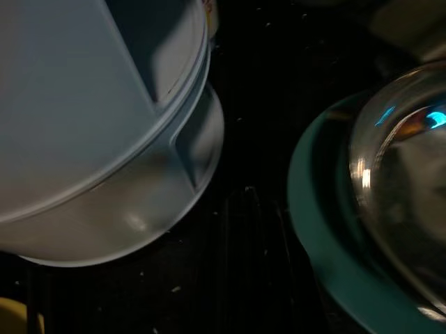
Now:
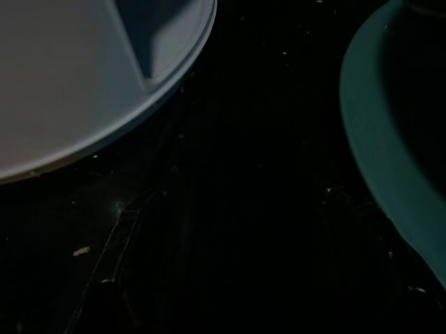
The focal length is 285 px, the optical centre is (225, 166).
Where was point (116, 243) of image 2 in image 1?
on the gripper
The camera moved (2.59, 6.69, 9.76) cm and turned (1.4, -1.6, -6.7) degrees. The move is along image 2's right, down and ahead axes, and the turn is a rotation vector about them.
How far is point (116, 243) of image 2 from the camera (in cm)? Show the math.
Same point in image 1: it moves with the camera, so can't triangulate
Depth by eye: about 7.0 cm
